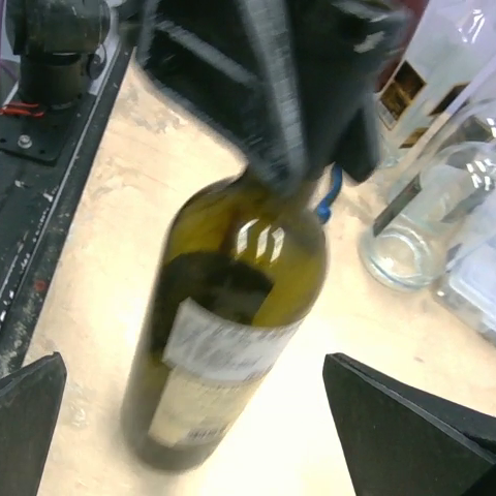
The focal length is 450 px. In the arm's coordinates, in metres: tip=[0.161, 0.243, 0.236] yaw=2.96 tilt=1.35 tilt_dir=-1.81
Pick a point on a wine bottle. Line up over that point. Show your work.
Wine bottle: at (243, 268)
Going straight down, the gripper lands at: (113, 475)
Gap right in the picture ≈ 0.020 m
Gap up in the picture ≈ 0.040 m
Picture right, in the arm's axes = (cos(yaw), sin(yaw)) = (cos(2.96), sin(2.96)) = (-0.984, 0.181)
Picture up, in the arm's axes = (-sin(yaw), cos(yaw)) = (-0.181, -0.984)
Move = gap right * picture right + gap up * picture up = 0.020 * (-0.984, 0.181) + 0.040 * (-0.181, -0.984) = (-0.027, -0.036) m
New position = tip + move = (0.161, 0.243) + (-0.027, -0.036) = (0.134, 0.207) m
Distance to move = sqrt((-0.027)^2 + (-0.036)^2) = 0.045 m
Lined up to begin with (within 0.02 m)? 0.045 >= 0.02, so no
